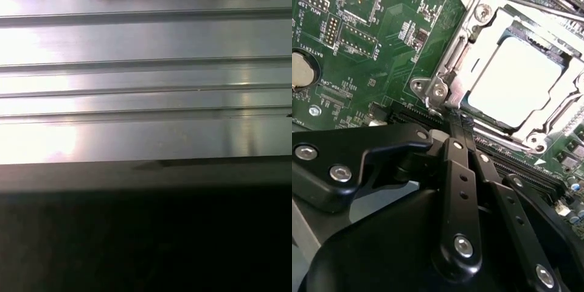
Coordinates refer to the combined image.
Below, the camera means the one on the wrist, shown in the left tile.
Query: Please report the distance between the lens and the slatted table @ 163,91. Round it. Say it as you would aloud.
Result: twenty centimetres
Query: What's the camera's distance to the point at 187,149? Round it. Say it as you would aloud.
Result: twenty-one centimetres
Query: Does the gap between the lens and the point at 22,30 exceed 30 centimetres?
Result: no
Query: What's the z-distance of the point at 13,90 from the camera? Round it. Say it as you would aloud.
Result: twenty-one centimetres
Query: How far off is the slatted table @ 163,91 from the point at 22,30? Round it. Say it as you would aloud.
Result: thirteen centimetres
